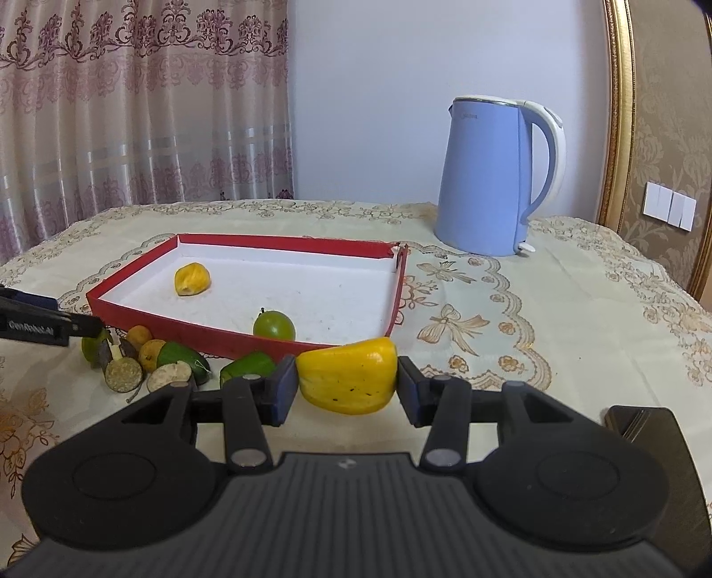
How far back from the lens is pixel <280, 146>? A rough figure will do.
approximately 1.38 metres
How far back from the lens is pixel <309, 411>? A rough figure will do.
approximately 0.21 metres
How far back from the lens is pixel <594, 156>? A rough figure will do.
approximately 0.71 metres
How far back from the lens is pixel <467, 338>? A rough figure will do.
approximately 0.28 metres
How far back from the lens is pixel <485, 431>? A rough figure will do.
approximately 0.18 metres
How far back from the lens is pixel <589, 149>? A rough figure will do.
approximately 0.71 metres
